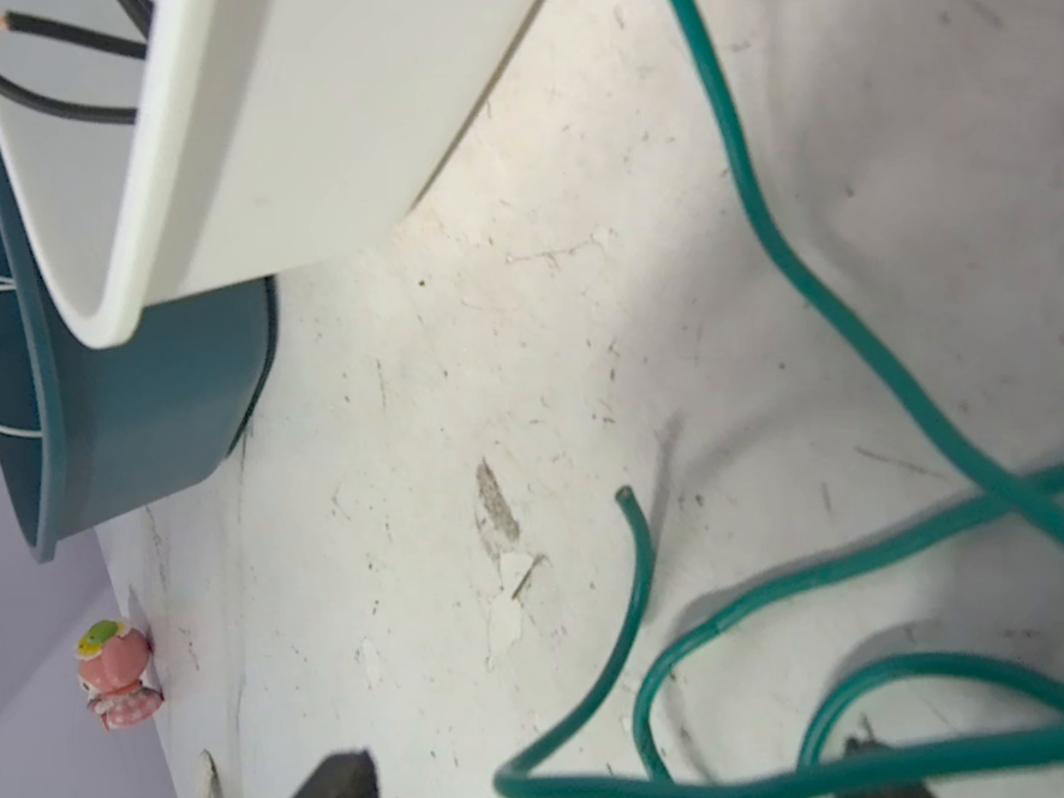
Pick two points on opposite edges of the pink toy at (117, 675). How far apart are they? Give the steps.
True span: about 6.1 cm
Opposite edges: (105, 622), (130, 726)
Apparent span = sqrt((130 - 105)^2 + (726 - 622)^2) = 107 px
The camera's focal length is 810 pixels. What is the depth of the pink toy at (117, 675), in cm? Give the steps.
Depth = focal length * true span / apparent span = 810 * 6.1 / 107 = 46.2 cm
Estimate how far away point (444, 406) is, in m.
0.189
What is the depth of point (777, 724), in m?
0.130
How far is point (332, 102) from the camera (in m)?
0.120
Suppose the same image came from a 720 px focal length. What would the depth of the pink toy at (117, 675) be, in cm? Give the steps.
Depth = focal length * true span / apparent span = 720 * 6.1 / 107 = 41.0 cm
